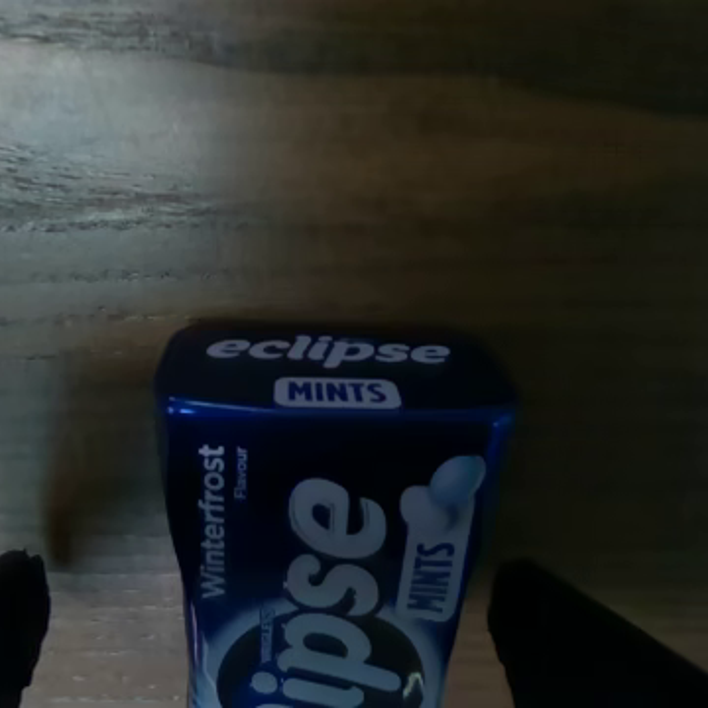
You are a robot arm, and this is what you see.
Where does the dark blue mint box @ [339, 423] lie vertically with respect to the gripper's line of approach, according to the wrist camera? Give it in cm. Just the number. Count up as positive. 4
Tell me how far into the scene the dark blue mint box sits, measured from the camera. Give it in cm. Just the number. 7
